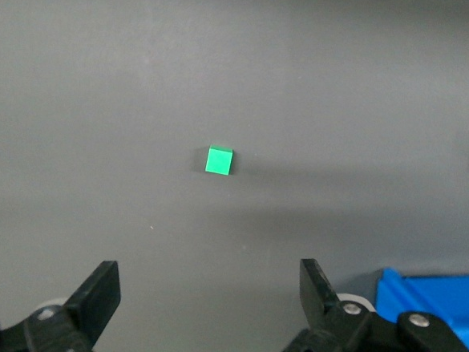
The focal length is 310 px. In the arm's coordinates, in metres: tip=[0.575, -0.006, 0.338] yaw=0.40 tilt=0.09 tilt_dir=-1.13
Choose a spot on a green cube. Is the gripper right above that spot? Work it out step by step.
Green cube: at (220, 155)
Spot straight below the gripper: (222, 168)
Error right in the picture ≈ -0.004 m
Error up in the picture ≈ 0.019 m
Picture right, in the arm's axes = (cos(yaw), sin(yaw)) = (cos(0.40), sin(0.40)) = (0.921, 0.389)
Picture up, in the arm's axes = (-sin(yaw), cos(yaw)) = (-0.389, 0.921)
Move = error right × picture right + error up × picture up = -0.004 × (0.921, 0.389) + 0.019 × (-0.389, 0.921) = (-0.011, 0.016) m
Target = tip + move = (0.575, -0.006) + (-0.011, 0.016) = (0.564, 0.010) m
Distance to move = √((-0.011)² + 0.016²) = 0.019 m
Lined up (within 0.02 m)? 0.019 < 0.02, so yes
